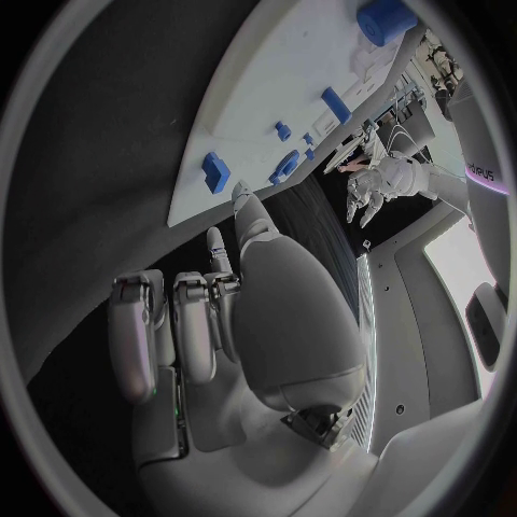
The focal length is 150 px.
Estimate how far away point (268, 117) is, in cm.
10.8
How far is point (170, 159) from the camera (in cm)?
9.8
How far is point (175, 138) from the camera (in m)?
0.08
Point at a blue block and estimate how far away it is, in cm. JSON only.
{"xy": [215, 171], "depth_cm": 11.6}
